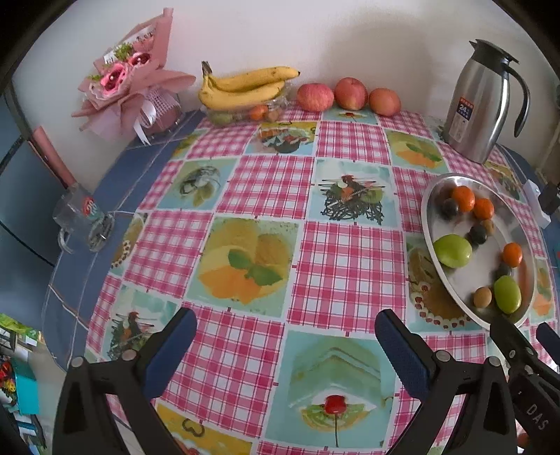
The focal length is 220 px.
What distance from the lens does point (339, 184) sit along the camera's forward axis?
28.4 centimetres

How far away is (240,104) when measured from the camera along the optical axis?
0.349 meters

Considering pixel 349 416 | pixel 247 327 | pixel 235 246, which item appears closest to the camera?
pixel 349 416

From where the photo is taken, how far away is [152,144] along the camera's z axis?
0.438 m

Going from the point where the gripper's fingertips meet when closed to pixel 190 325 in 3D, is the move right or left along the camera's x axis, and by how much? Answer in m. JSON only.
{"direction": "left", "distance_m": 0.045}

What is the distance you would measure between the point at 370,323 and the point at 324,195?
17.1 centimetres

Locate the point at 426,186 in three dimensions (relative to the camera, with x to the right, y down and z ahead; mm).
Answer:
(217, -91, 268)

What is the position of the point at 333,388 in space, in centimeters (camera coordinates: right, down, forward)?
(4.6, 13.1, 16.3)

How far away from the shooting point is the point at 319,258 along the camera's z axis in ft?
0.769

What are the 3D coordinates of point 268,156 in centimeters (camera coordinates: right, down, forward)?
(-2.5, -14.8, 33.0)

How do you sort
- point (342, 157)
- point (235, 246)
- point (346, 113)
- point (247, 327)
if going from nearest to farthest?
point (247, 327)
point (235, 246)
point (342, 157)
point (346, 113)

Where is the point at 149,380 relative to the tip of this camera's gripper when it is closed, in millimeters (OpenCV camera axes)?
(-48, 13, -76)

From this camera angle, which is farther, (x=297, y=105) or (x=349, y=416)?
(x=297, y=105)

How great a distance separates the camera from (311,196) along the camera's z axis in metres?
0.280

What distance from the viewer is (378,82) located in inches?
14.02

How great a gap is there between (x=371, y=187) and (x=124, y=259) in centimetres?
38.6

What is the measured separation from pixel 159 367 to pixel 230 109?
443 millimetres

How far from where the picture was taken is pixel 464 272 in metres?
0.198

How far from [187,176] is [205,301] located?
23.0 cm

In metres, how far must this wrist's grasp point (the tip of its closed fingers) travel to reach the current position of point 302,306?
0.086

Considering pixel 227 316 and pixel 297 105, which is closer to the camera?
pixel 227 316

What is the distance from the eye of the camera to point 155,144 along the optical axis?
1.430 feet

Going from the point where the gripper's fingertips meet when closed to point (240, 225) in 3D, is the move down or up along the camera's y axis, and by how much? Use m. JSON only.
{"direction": "up", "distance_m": 0.061}

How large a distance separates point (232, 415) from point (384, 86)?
2.114 feet

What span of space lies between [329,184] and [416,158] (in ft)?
0.581

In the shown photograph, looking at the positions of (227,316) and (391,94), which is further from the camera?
(391,94)

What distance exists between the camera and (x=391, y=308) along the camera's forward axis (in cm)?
19.6
